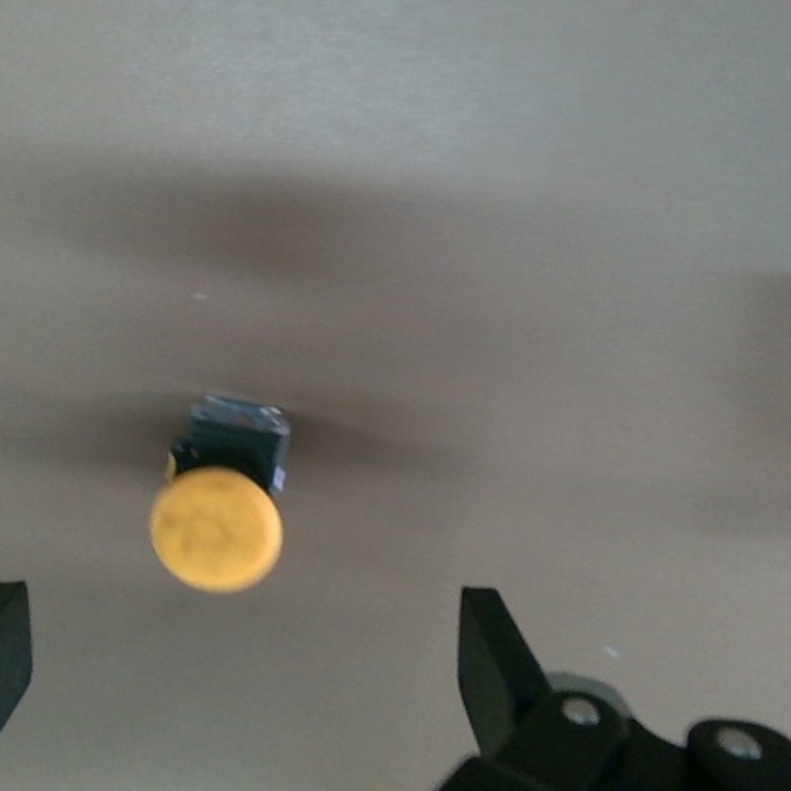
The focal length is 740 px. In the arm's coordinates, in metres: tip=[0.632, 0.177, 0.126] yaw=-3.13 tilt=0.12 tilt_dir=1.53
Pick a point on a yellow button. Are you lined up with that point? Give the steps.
Yellow button: pixel (216, 527)
Spot straight below the gripper: (262, 497)
Error right in the image: about -0.014 m
Error up in the image: about -0.008 m
Image right, in the arm's axes = (cos(yaw), sin(yaw)) = (cos(-3.13), sin(-3.13)) = (-1.000, -0.012)
Image up, in the arm's axes = (-sin(yaw), cos(yaw)) = (0.012, -1.000)
Move = error right * image right + error up * image up = -0.014 * (-1.000, -0.012) + (-0.008) * (0.012, -1.000) = (0.014, 0.008) m
Target = tip + move = (0.632, 0.177) + (0.014, 0.008) = (0.646, 0.185) m
Distance to move = sqrt(0.014^2 + 0.008^2) = 0.016 m
Lined up (within 0.02 m)? 0.016 < 0.02, so yes
